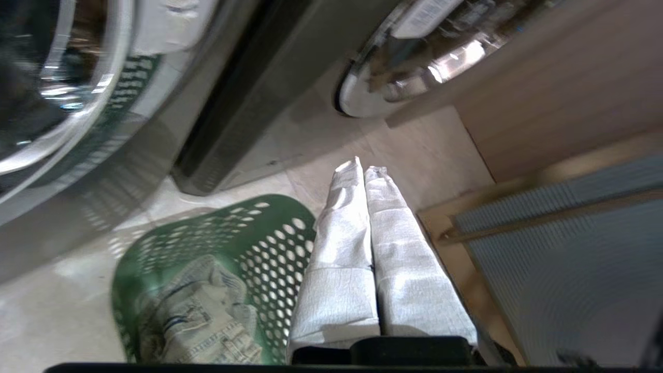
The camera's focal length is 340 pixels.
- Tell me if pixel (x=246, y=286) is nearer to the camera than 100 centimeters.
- yes
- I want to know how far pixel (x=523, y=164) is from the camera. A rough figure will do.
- 131 centimeters.
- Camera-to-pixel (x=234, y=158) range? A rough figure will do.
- That's 56 centimeters.
